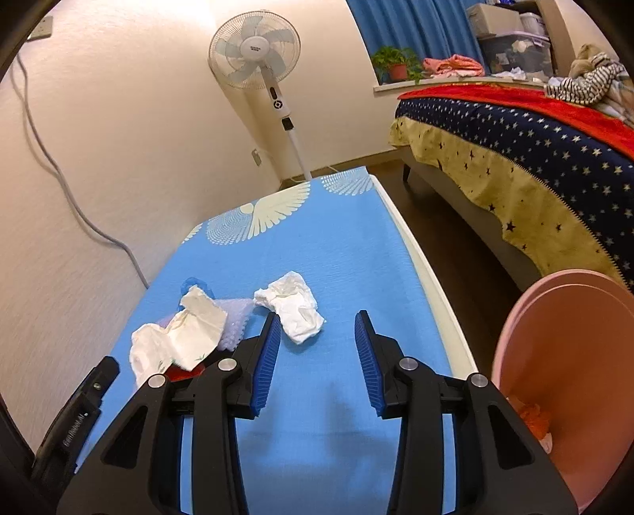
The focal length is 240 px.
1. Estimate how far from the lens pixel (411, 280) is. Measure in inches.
Roughly 8.3 inches from the viewpoint.
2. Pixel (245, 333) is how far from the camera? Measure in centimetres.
It's about 24.4 centimetres away.
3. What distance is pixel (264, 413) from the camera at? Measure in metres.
Roughly 0.166 metres.
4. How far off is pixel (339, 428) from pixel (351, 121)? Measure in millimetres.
Straight line: 1502 millimetres.
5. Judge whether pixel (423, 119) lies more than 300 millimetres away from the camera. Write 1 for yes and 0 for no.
1
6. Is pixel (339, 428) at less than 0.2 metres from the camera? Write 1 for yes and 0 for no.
1
